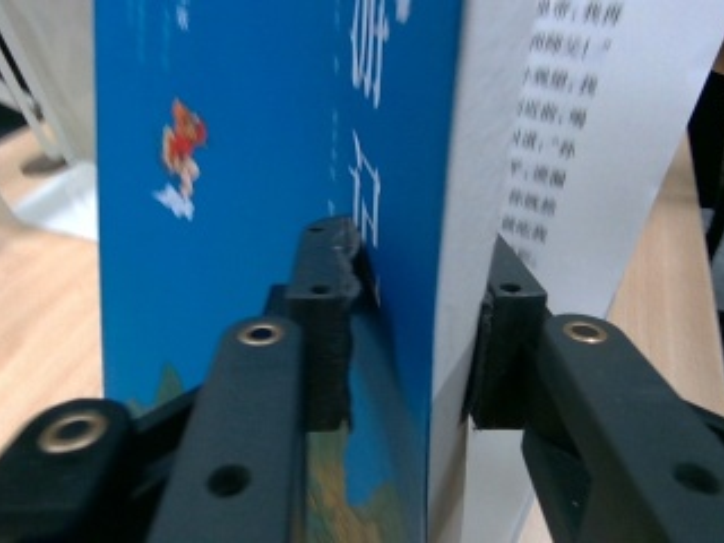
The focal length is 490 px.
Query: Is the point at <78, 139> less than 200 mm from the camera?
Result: no
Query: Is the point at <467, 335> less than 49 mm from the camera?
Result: no
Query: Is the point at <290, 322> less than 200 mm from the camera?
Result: yes
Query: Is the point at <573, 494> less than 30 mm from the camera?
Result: no
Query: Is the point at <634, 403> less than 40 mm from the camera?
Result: no
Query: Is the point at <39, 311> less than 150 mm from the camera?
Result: no
